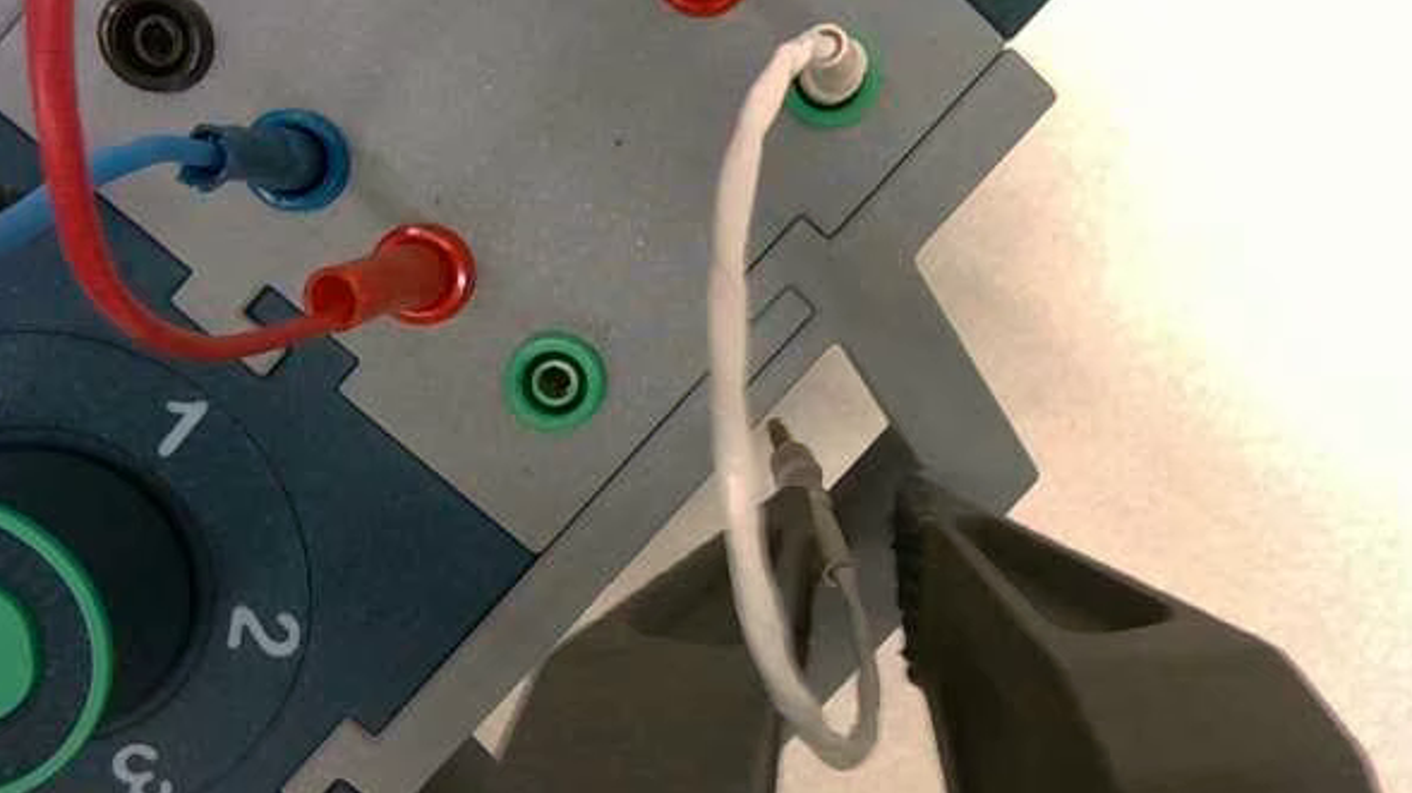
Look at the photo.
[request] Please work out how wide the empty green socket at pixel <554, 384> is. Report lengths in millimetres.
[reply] 14 mm
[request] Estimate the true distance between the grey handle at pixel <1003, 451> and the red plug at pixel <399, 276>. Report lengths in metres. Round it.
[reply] 0.09 m
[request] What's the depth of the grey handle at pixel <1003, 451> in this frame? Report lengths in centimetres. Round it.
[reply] 15 cm
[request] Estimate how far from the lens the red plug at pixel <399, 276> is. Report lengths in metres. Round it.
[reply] 0.12 m
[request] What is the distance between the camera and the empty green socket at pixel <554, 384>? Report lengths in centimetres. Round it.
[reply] 15 cm
